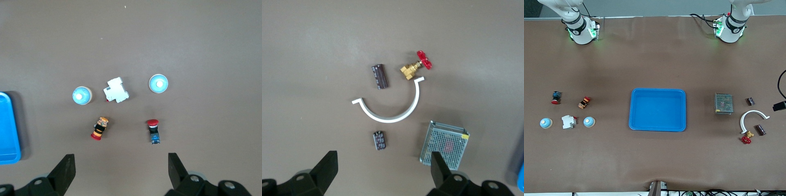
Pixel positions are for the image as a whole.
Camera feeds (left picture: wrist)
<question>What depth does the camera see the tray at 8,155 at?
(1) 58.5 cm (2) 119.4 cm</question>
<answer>(1) 58.5 cm</answer>
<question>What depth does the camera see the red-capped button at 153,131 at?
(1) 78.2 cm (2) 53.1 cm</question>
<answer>(2) 53.1 cm</answer>
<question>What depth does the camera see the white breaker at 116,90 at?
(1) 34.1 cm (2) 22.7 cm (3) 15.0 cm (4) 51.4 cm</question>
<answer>(4) 51.4 cm</answer>
